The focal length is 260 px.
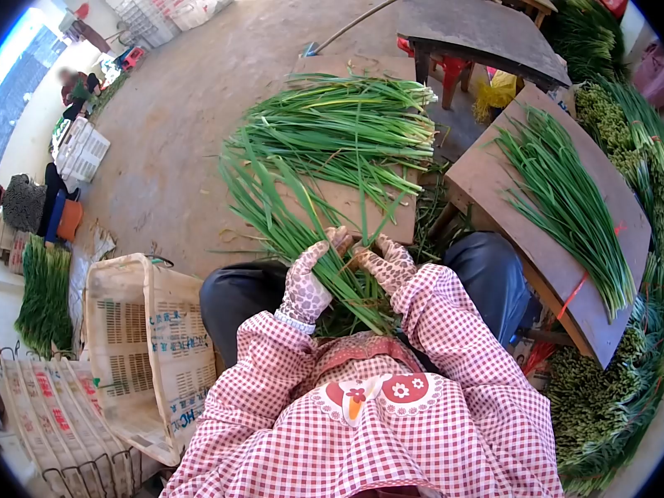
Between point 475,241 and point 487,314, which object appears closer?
point 487,314

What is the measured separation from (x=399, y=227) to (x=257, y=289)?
284 millimetres

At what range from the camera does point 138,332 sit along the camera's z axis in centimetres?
85.6

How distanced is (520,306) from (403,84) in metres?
0.51

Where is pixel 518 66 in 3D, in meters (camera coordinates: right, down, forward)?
(0.547, -0.538, 0.446)

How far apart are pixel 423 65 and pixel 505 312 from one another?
2.482 feet

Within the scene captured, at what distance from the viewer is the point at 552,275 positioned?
0.34 metres

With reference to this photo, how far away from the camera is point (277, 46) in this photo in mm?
1153

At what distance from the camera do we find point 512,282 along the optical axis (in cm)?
32.8

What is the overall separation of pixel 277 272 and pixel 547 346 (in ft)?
3.01

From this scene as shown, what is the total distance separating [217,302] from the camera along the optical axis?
393mm

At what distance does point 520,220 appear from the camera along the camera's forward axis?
0.37m

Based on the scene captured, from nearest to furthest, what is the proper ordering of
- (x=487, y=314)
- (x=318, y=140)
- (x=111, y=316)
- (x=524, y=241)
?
(x=487, y=314) < (x=524, y=241) < (x=318, y=140) < (x=111, y=316)

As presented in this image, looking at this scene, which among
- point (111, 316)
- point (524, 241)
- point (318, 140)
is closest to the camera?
point (524, 241)

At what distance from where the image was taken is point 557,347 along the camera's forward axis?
0.58 meters

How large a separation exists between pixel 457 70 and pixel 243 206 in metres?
0.85

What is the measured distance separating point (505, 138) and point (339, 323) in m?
0.65

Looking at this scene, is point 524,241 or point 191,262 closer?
point 524,241

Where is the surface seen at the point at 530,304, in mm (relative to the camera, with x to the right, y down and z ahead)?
(684, 189, 667)

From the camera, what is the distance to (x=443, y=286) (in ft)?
1.12

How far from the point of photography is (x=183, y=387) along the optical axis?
2.046 feet

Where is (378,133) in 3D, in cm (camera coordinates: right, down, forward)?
(9.1, -22.7, 45.9)

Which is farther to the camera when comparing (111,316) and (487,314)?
(111,316)
